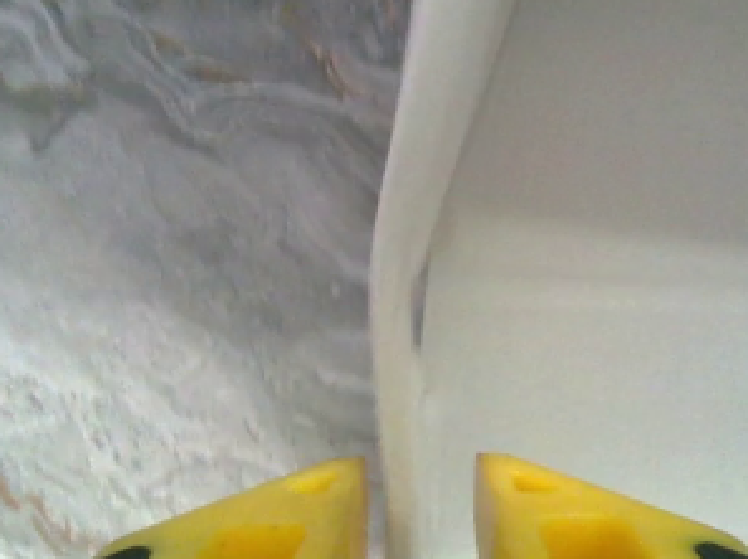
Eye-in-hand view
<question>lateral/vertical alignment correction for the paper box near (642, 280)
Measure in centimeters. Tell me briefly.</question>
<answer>5.3 centimetres to the right and 0.9 centimetres up should do it.</answer>
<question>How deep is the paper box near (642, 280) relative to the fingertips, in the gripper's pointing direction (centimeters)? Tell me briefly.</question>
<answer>The paper box near (642, 280) is 5.6 centimetres ahead.</answer>
